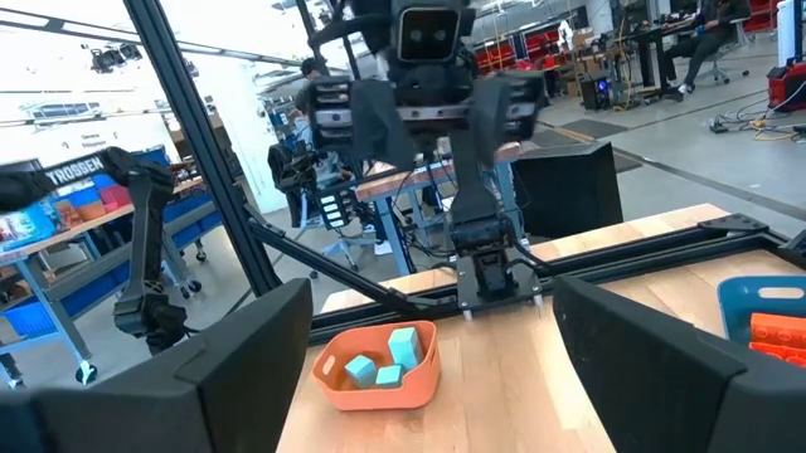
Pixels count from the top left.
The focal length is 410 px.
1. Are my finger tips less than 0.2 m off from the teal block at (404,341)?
No
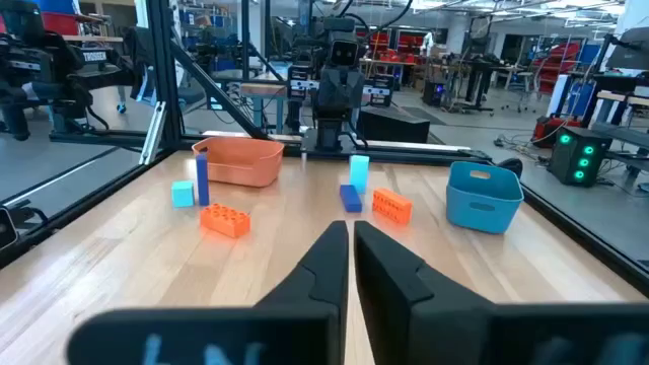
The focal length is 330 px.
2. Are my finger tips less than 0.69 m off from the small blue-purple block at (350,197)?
Yes
